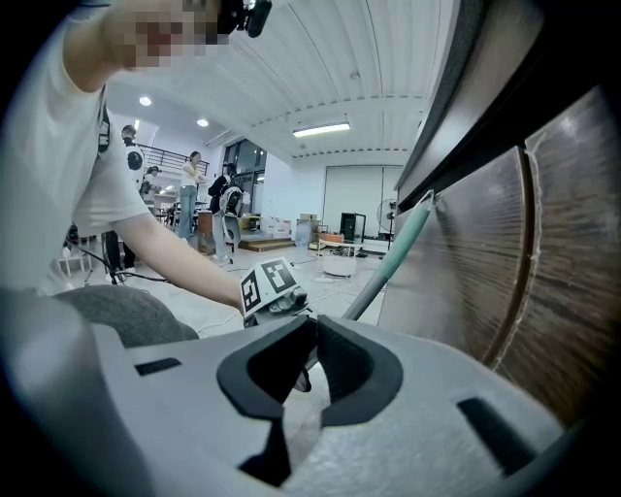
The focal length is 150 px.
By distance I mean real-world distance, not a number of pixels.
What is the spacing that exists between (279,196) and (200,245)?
342.9cm

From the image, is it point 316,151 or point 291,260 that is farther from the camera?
point 316,151

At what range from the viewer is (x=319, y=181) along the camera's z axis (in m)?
4.50

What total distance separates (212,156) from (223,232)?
8.35m

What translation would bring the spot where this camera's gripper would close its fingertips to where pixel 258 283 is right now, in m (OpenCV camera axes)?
(-0.069, 0.003, 0.095)

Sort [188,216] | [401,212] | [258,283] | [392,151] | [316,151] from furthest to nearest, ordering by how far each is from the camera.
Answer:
[316,151] → [392,151] → [188,216] → [401,212] → [258,283]

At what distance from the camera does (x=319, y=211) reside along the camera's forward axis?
15.081 ft

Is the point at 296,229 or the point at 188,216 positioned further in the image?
the point at 296,229

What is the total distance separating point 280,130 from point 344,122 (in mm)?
1672

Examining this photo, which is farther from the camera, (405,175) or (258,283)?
(405,175)

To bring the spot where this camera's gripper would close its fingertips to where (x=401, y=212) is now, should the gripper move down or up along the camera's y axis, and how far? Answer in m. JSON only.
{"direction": "up", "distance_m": 0.143}

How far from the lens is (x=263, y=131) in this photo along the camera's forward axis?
9.943ft

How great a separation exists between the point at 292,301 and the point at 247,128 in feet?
13.43

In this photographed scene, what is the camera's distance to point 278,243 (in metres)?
3.93

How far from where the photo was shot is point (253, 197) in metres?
6.14

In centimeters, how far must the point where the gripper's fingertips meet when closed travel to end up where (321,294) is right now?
131.9

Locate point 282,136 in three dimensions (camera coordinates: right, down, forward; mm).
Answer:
(-748, -2863, 3323)

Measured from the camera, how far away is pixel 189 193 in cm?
206.8

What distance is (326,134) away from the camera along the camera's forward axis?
3.15m

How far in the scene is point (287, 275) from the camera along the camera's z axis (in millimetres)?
246

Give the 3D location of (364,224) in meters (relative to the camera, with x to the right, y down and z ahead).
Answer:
(1.438, -0.546, 3.823)

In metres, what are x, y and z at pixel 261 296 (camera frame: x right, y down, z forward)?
(-0.069, 0.072, 0.192)

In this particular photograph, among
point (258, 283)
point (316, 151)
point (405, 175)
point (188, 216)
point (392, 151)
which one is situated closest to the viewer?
point (258, 283)

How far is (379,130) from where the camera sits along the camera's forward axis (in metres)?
2.66

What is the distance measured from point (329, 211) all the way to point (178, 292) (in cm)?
430.2

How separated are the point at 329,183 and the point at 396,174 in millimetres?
2063

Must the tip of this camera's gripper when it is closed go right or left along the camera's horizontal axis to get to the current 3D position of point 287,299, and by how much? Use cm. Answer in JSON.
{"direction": "left", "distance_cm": 3.1}
